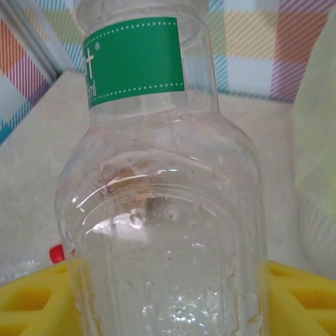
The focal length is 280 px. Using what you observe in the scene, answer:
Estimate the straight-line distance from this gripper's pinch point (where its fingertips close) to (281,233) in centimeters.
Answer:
35.6

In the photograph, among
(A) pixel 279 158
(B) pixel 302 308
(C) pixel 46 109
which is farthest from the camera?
(C) pixel 46 109

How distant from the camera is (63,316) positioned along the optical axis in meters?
0.06

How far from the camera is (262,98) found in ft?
1.84

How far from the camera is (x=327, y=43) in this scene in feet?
0.55

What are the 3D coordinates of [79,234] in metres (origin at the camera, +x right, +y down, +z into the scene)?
(-0.022, 0.017, 0.069)

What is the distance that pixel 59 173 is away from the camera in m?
0.56

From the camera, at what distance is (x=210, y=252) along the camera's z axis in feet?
0.22

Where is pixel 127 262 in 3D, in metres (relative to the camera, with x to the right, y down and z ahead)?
(-0.009, 0.022, 0.063)

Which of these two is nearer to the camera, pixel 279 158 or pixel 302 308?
pixel 302 308

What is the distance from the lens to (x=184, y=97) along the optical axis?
7.2 cm

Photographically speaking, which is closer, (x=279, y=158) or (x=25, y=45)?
(x=279, y=158)

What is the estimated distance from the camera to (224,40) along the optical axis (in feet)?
1.64

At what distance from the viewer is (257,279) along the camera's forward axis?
70 mm

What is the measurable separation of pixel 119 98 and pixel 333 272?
0.34 meters

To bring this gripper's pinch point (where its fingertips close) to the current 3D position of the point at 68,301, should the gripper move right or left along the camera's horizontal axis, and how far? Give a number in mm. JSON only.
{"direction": "left", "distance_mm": 25}

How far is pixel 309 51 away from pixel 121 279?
50.7cm

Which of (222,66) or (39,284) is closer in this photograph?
(39,284)

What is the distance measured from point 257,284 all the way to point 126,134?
5.1 cm

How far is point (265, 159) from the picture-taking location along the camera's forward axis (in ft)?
1.56

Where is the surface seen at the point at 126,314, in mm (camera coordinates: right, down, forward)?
(-10, 34, 63)

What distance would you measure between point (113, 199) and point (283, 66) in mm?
514

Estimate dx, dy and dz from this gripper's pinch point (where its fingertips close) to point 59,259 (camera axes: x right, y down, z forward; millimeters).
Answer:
(-165, 102, 321)

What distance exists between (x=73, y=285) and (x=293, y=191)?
425 millimetres

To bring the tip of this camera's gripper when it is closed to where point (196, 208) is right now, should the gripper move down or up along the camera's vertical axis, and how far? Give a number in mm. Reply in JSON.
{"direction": "up", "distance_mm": 25}

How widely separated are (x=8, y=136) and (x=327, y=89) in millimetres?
698

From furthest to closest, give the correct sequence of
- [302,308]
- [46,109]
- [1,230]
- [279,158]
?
[46,109]
[1,230]
[279,158]
[302,308]
